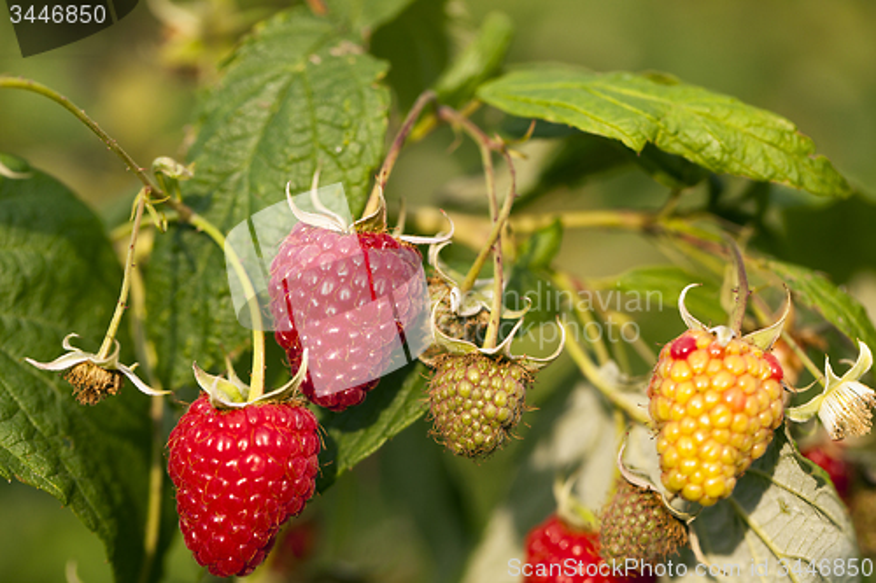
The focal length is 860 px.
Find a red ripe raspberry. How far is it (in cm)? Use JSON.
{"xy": [344, 300], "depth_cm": 10.7}
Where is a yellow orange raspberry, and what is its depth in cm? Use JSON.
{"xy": [712, 412], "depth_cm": 10.3}
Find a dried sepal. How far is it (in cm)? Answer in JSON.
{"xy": [93, 372], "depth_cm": 10.7}
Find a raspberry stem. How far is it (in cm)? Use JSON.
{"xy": [253, 305], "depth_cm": 11.0}
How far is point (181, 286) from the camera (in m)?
0.125
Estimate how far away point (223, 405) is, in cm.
10.7
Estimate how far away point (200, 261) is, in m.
0.125
